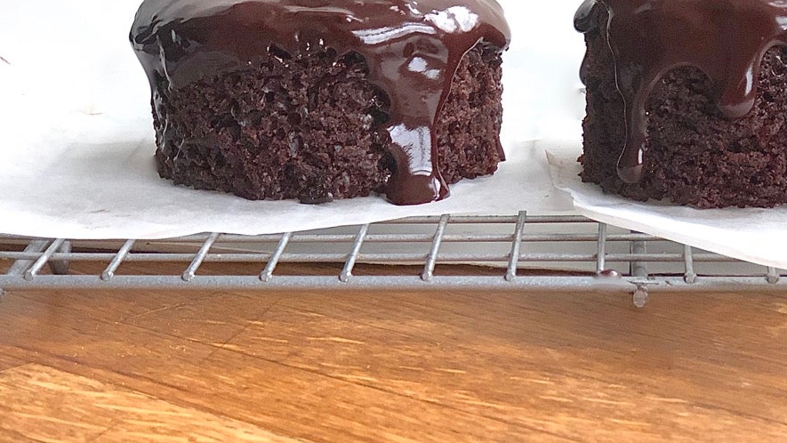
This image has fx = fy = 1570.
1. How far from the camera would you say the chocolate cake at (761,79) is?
15.0 inches
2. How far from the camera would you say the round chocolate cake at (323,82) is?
15.6 inches
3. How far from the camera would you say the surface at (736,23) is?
14.8 inches
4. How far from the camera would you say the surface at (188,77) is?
16.0 inches
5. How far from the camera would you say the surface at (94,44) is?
20.3 inches
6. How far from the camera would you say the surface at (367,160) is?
15.9 inches
